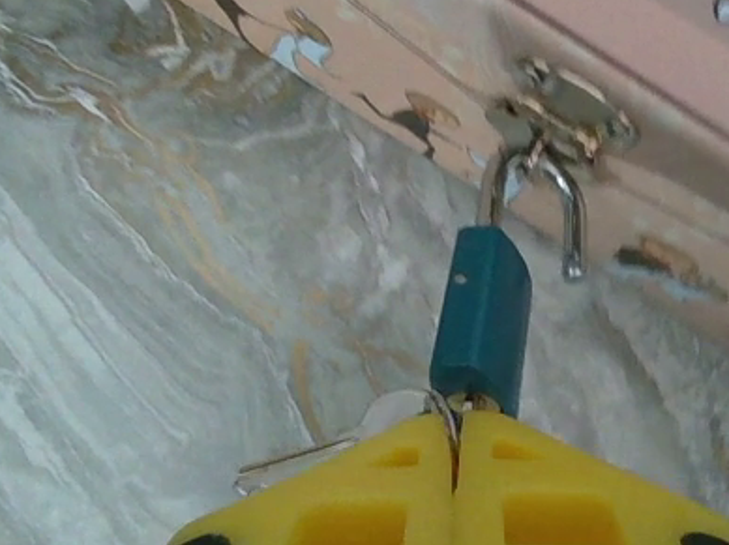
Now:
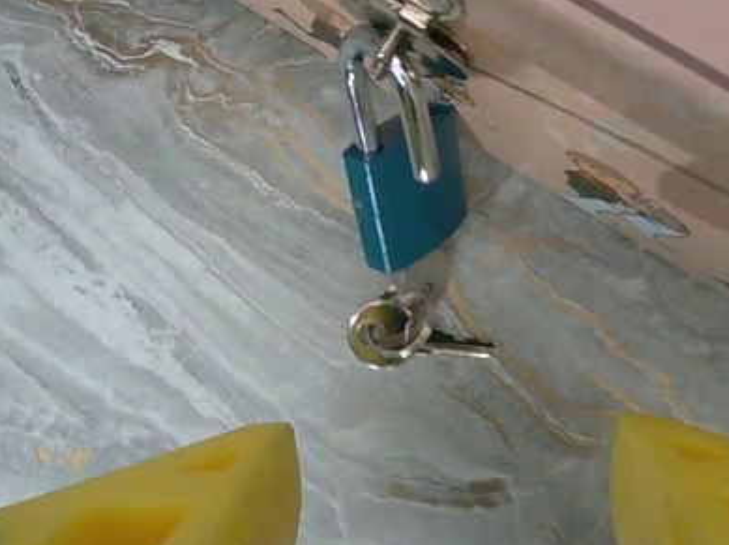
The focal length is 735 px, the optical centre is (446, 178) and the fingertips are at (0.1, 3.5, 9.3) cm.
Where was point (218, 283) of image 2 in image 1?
[79, 336]
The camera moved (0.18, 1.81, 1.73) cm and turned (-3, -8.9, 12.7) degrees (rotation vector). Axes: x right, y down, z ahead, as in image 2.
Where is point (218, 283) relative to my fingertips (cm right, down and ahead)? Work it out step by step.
Same point in image 1: (79, 336)
Lens distortion: small
Corrected for the turn = (79, 336) rotated by (3, 8.9, -12.7) degrees = (250, 348)
Disparity in y = 348 − 283 = 65 px
Pixels from centre = 348 − 178 = 170 px
Depth = (focal length × move down − pixels from centre × move ahead) / disparity = (735 × 1.81 − 170 × 1.73) / 65 = (1330.35 − 294.1) / 65 = 1036.25 / 65 = 15.9 cm
Right of the camera = (x − centre x) × depth / focal length = (218 − 446) × 15.9 / 735 = -4.9 cm
Down from the camera = (y − centre y) × depth / focal length = (283 − 178) × 15.9 / 735 = 2.3 cm
Offset = (right, down, depth) − fingertips = (-4.9, 2.3, 15.9) − (0.1, 3.5, 9.3) = (-5.0, -1.2, 6.6) cm
Between the fingers? no
